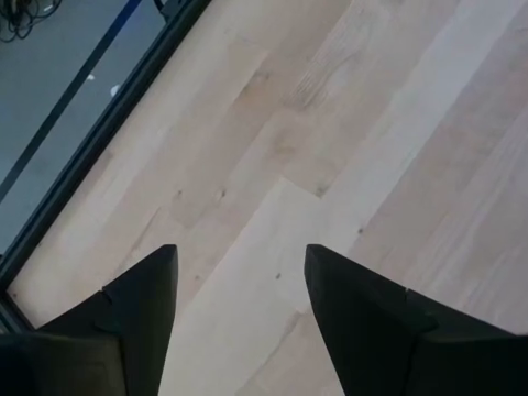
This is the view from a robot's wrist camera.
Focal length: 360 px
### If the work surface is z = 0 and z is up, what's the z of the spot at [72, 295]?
0.0 centimetres

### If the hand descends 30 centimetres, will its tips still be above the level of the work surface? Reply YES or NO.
NO

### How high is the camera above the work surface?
34.4 centimetres

